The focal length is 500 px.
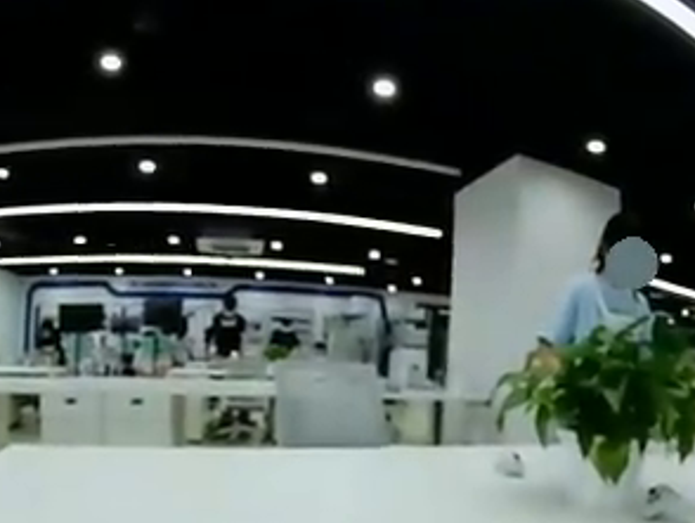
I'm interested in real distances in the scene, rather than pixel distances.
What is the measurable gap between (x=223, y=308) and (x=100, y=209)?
1840 mm

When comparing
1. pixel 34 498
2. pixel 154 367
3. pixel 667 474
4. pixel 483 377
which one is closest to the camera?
pixel 34 498

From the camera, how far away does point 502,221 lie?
11.965 feet

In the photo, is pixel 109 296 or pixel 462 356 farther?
pixel 109 296

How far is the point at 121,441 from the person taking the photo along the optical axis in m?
2.422

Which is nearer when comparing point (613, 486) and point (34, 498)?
point (34, 498)

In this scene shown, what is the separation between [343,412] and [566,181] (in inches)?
105.37

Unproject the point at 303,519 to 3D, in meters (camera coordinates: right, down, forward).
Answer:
(-0.064, 0.355, 0.623)

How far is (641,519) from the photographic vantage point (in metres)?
0.622

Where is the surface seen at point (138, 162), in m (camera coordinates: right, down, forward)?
(-1.913, -1.025, 4.328)

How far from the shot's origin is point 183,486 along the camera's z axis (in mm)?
752

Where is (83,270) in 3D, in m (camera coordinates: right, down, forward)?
(-3.289, -0.071, 5.678)

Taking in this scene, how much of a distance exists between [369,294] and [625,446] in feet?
16.855

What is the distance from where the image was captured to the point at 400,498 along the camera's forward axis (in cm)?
75.2

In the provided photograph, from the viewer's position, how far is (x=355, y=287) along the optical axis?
5.799m

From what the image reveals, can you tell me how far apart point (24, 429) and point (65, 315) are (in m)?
2.218

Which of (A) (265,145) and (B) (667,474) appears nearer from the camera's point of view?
(B) (667,474)

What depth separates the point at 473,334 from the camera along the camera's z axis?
3719 millimetres

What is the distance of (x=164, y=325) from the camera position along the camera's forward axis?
552.0cm

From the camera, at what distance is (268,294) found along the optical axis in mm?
5721

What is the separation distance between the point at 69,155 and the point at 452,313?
3.692m

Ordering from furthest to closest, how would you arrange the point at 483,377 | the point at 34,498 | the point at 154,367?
the point at 154,367 → the point at 483,377 → the point at 34,498

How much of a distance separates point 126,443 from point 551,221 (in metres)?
3.188
